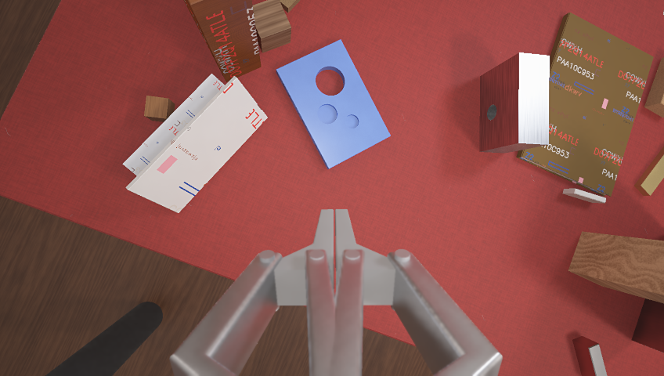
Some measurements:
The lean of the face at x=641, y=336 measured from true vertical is 32 degrees.
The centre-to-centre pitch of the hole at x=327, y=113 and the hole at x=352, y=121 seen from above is 0.032m.
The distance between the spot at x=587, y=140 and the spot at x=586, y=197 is 0.080m.
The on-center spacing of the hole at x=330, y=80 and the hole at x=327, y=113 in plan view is 0.041m.
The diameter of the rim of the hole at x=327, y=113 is 0.025m.
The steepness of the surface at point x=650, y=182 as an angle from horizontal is 0 degrees.
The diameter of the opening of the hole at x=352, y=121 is 0.017m.
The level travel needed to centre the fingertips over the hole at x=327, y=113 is 0.117m.
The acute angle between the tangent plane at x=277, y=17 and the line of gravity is 90 degrees.
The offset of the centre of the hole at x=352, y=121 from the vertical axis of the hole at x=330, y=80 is 0.056m.
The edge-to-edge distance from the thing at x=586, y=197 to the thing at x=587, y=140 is 0.008m.
